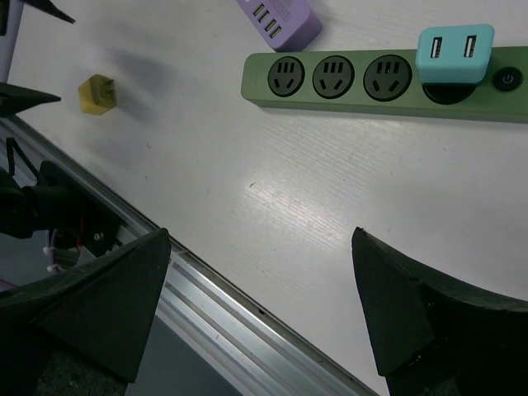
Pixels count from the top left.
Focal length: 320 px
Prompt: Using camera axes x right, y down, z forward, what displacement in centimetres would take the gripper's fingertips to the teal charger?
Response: (11.6, -10.4, 4.3)

